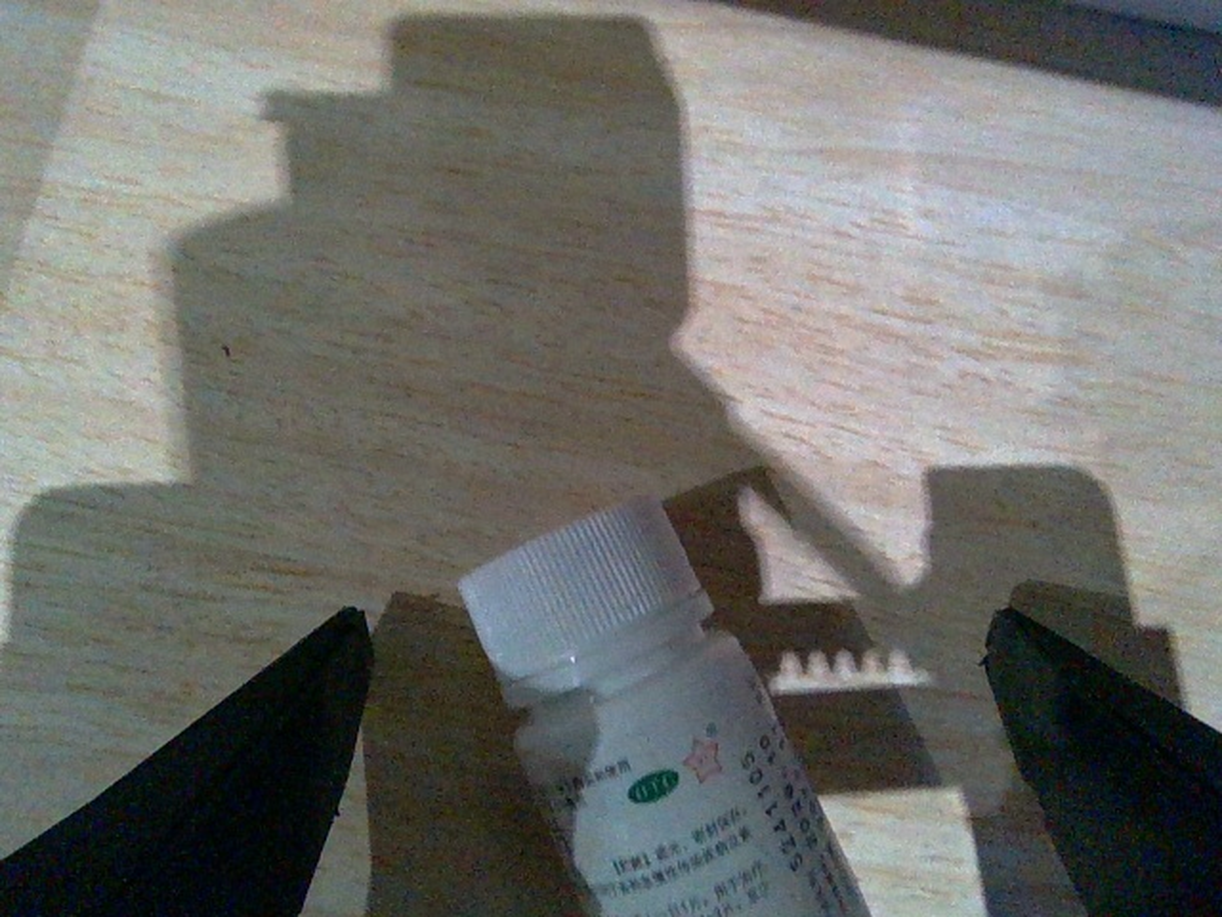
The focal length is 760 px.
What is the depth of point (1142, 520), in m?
0.110
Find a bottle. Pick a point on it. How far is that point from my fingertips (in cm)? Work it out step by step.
Where the fingertips would meet: pixel (671, 638), depth ≈ 10.0 cm
Bottle: pixel (663, 768), depth ≈ 7.3 cm
Ahead = object depth − fingertip depth = 7.3 − 10.0 = -2.7 cm
Right of the fingertips ≈ -0.3 cm
Down from the fingertips ≈ 0.7 cm
Straight-line distance = √(ahead² + right² + down²) = √((-2.7)² + (-0.3)² + 0.7²) = 2.8 cm
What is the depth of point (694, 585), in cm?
8.3
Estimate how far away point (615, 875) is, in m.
0.074
